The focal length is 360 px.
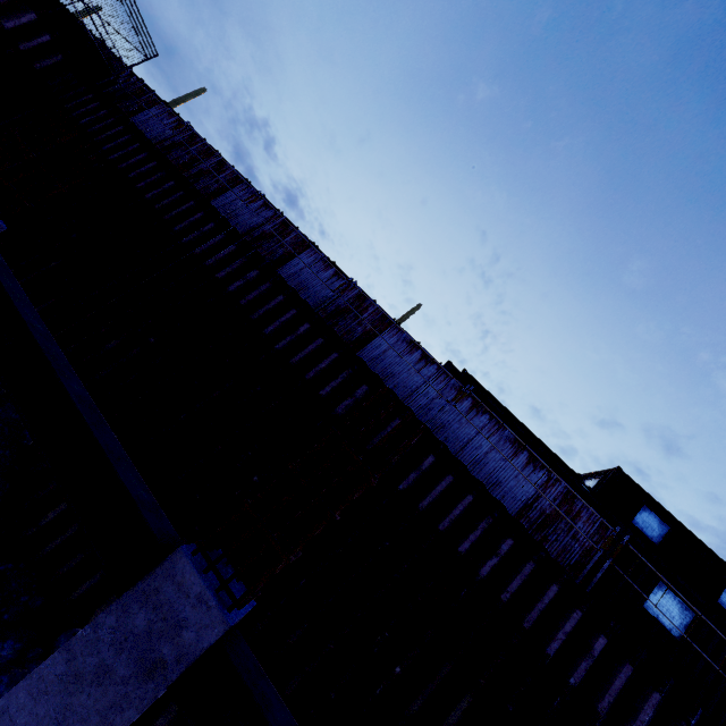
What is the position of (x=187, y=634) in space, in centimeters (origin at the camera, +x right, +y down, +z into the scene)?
(-109, 169, 226)

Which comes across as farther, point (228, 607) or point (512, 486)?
point (512, 486)

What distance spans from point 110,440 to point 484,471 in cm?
868

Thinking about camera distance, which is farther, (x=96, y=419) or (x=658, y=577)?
(x=658, y=577)

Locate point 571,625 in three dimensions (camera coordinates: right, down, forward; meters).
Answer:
(3.55, 4.47, 6.18)

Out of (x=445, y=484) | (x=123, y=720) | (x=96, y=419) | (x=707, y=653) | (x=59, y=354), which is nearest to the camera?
(x=123, y=720)

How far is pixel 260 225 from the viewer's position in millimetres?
12688

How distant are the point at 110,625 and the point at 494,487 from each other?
8821mm

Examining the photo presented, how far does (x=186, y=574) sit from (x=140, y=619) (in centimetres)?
35

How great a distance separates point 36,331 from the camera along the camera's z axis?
3309mm

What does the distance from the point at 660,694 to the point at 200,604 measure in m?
7.79

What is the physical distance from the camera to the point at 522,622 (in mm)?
6203

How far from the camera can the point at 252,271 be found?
8.98m

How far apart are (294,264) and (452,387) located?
6.46 m

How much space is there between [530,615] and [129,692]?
6363 mm

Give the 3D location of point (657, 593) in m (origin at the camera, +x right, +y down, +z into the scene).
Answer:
(6.91, 5.42, 8.52)

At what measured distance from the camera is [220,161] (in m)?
13.9

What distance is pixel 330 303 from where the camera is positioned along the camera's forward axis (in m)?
11.5

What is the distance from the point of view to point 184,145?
46.7 ft

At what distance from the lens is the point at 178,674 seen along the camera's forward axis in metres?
2.18

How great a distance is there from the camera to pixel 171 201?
984 centimetres

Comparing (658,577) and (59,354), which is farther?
(658,577)

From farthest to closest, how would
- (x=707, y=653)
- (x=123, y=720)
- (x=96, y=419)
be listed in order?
(x=707, y=653) → (x=96, y=419) → (x=123, y=720)
